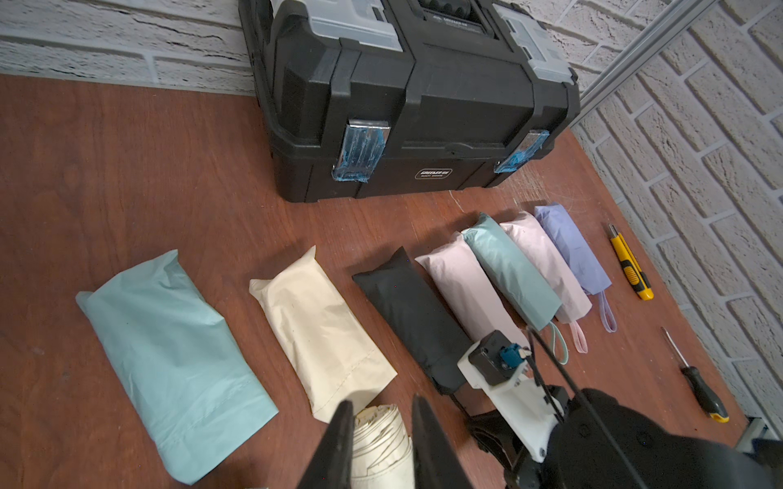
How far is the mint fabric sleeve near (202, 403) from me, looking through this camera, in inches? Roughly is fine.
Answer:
9 in
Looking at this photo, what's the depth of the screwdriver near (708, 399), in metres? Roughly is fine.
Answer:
0.49 m
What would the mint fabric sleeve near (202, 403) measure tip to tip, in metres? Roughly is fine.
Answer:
0.17 m
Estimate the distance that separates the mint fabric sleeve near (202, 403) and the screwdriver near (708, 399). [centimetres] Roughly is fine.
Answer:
79 cm
